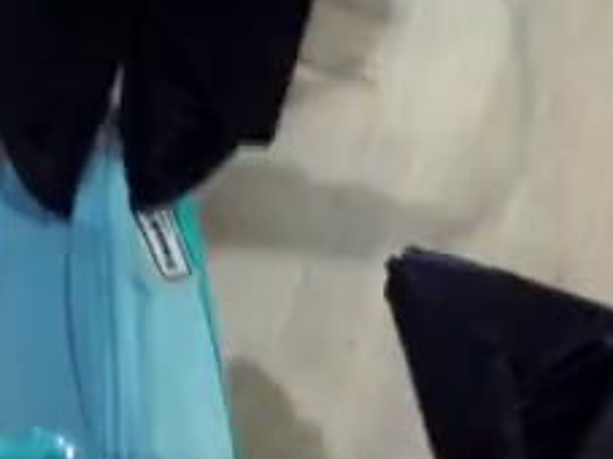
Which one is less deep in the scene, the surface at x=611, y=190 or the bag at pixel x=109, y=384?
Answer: the bag at pixel x=109, y=384
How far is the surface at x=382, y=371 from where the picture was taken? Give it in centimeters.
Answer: about 39.4 centimeters
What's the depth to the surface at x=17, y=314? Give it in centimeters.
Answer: about 29.4 centimeters
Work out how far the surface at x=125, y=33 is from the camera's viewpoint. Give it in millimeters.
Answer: about 251 millimeters
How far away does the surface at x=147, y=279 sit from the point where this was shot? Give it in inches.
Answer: about 11.5 inches
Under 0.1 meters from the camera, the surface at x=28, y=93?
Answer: no
